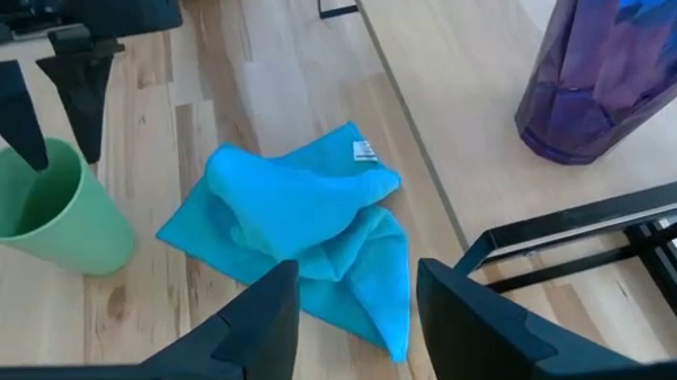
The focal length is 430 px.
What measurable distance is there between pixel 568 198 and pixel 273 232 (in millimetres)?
214

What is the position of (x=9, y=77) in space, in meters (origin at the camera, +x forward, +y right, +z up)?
(0.242, -0.193, 0.066)

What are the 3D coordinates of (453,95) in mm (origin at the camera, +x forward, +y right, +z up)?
(305, 80, 67)

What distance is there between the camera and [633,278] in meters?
0.387

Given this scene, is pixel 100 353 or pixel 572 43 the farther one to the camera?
pixel 100 353

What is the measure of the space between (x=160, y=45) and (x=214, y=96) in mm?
124

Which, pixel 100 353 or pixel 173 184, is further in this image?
pixel 173 184

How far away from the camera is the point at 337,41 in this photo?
54.7 centimetres

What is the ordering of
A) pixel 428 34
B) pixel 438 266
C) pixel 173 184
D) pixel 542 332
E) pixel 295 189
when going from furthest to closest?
pixel 173 184
pixel 295 189
pixel 428 34
pixel 438 266
pixel 542 332

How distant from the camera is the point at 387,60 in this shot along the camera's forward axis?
32.2cm

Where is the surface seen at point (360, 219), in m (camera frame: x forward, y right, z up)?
(0.381, 0.019, -0.026)

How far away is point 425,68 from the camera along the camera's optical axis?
1.043ft

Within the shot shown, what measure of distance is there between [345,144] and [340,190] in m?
0.102

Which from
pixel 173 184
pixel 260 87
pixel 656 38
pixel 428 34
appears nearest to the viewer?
pixel 656 38

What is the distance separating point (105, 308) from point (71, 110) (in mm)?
199

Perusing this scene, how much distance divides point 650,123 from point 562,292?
0.538 feet

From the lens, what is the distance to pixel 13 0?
0.681 ft

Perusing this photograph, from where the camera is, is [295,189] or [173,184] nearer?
[295,189]

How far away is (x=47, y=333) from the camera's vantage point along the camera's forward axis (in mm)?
365

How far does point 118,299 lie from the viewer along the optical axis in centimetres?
38.1

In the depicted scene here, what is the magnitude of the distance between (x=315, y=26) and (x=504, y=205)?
397 mm

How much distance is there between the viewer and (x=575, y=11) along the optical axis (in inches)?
8.15

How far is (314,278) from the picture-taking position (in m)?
0.383
